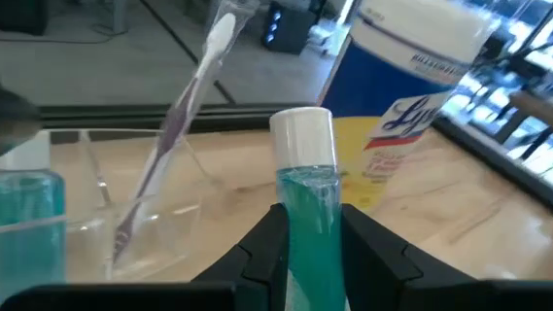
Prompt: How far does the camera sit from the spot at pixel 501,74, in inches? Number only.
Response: 134.7

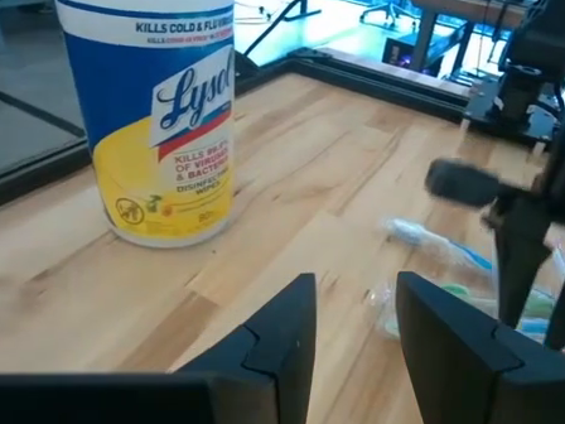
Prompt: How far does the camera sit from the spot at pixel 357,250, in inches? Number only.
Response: 14.1

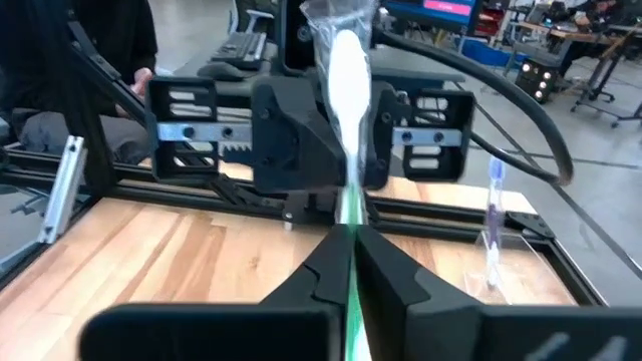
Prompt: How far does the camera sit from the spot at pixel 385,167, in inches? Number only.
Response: 7.0

